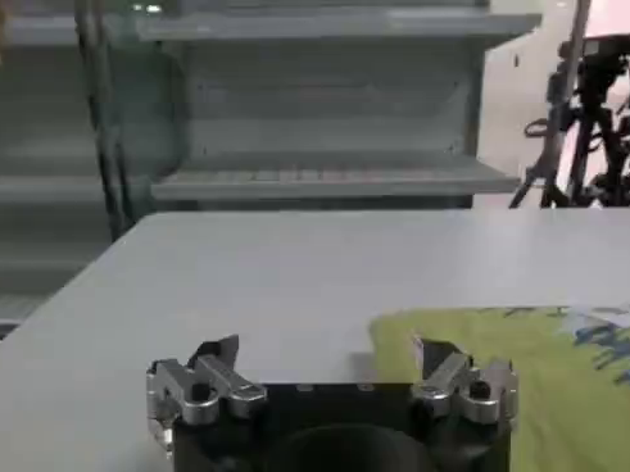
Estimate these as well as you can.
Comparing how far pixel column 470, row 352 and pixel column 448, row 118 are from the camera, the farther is pixel column 448, row 118.
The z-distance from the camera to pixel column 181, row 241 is 0.50 meters.
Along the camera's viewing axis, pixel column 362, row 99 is 1.32 meters out.
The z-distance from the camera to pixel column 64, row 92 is 1.29 meters.
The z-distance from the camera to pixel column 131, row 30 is 0.94 meters.
